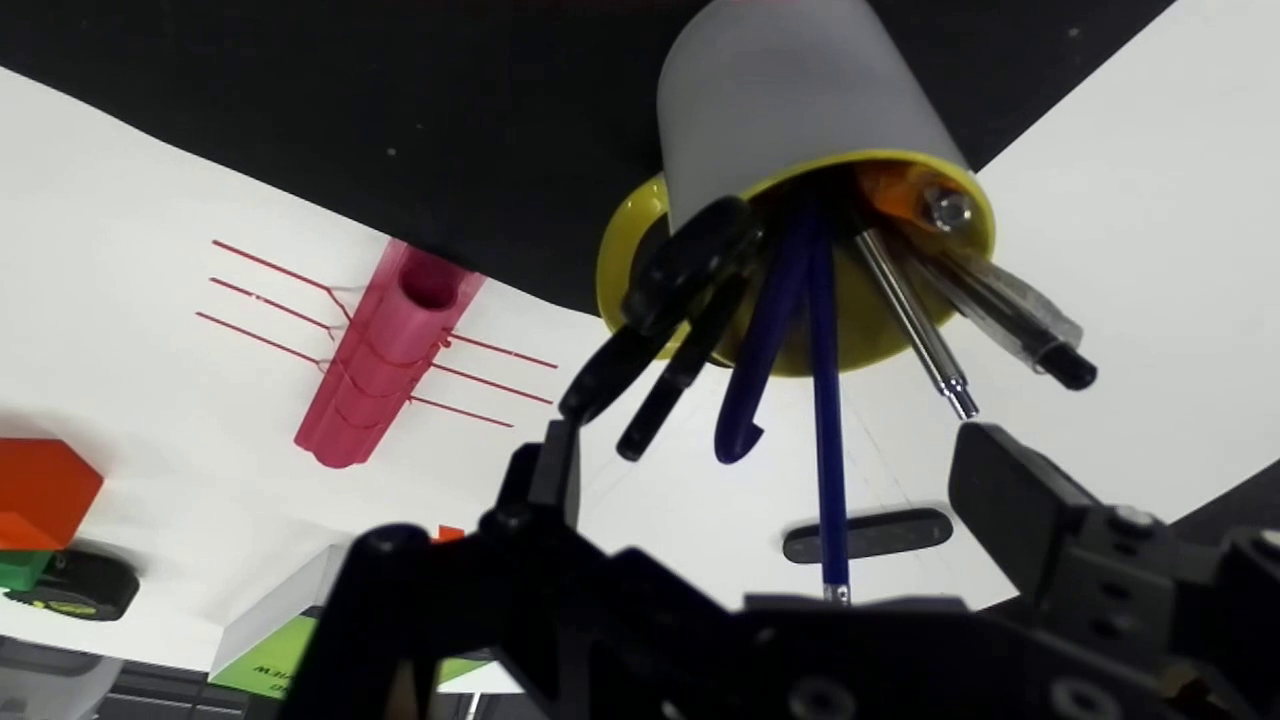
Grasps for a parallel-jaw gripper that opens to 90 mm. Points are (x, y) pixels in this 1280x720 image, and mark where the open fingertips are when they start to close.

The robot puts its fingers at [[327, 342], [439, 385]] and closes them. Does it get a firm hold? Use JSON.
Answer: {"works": true}

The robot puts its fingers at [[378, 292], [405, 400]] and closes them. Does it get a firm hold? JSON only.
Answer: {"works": false, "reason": "too_narrow"}

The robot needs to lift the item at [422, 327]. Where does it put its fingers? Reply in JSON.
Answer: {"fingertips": [[328, 345], [435, 382]]}

